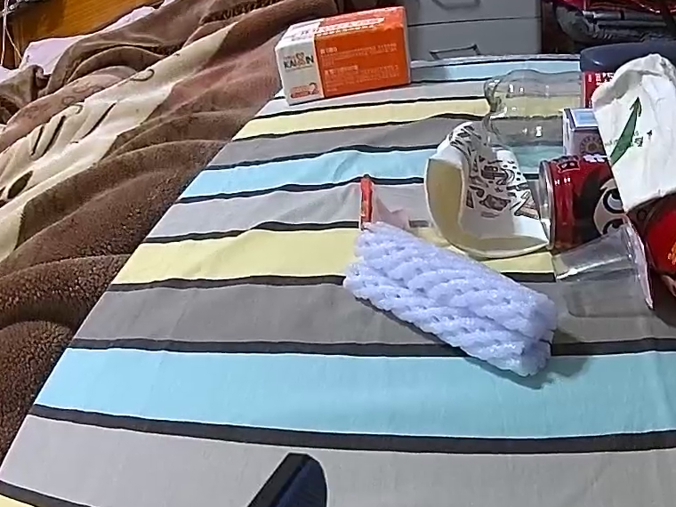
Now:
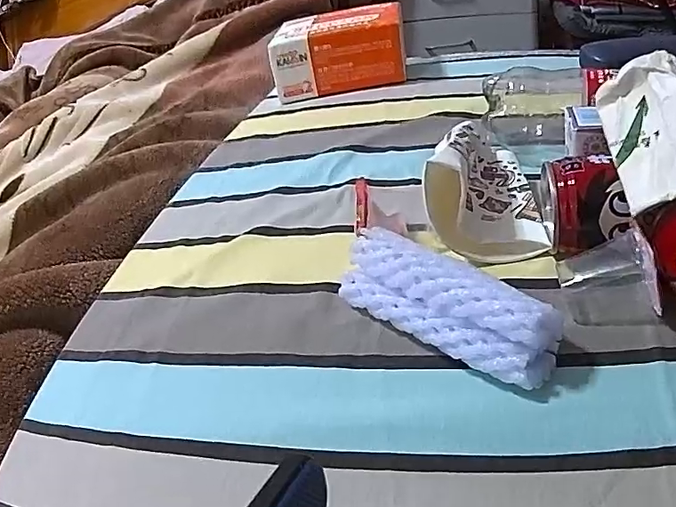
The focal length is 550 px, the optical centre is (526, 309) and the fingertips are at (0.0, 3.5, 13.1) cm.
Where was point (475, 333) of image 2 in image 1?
[473, 321]
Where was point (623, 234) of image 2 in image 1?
[616, 229]
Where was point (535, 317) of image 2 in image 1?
[530, 306]
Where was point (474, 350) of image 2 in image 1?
[472, 337]
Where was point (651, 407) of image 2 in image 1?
[643, 395]
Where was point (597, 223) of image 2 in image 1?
[591, 219]
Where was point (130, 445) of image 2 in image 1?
[140, 428]
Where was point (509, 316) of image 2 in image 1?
[505, 304]
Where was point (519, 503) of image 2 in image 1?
[515, 484]
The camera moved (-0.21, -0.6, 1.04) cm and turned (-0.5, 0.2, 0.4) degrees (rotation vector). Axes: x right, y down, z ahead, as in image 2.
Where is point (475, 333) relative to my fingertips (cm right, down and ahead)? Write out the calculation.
Same point in image 1: (473, 321)
Lens distortion: small
With the camera's turn undone = (473, 321) rotated by (0.5, -0.2, -0.4) degrees = (471, 317)
Parallax in y = 317 − 333 = -16 px
Pixels from centre = 317 − 309 = 8 px
Depth = (focal length × move down − pixels from centre × move ahead) / parallax = (550 × (-0.6) − 8 × 1.04) / (-16) = (-330 − 8.32) / (-16) = -338.32 / (-16) = 21.1 cm
Right of the camera = (x − centre x) × depth / focal length = (475 − 526) × 21.1 / 550 = -2.0 cm
Down from the camera = (y − centre y) × depth / focal length = (333 − 309) × 21.1 / 550 = 0.9 cm
From the fingertips = (right, down, depth) − fingertips = (-2.0, 0.9, 21.1) − (0.0, 3.5, 13.1) = (-2.0, -2.6, 8.0) cm
Would the fingertips close on that exact spot? no
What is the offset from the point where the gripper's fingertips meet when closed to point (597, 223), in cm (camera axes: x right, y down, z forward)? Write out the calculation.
Same point in image 1: (591, 219)
Lens distortion: small
With the camera's turn undone = (591, 219) rotated by (0.5, -0.2, -0.4) degrees = (589, 214)
Parallax in y = 214 − 223 = -9 px, too small to triangulate
Depth by eye ≈ 25.5 cm
Right of the camera = (x − centre x) × depth / focal length = (597 − 526) × 25.5 / 550 = 3.3 cm
Down from the camera = (y − centre y) × depth / focal length = (223 − 309) × 25.5 / 550 = -4.0 cm
From the fingertips = (right, down, depth) − fingertips = (3.3, -4.0, 25.5) − (0.0, 3.5, 13.1) = (3.3, -7.5, 12.4) cm
Would the fingertips close on that exact spot? no
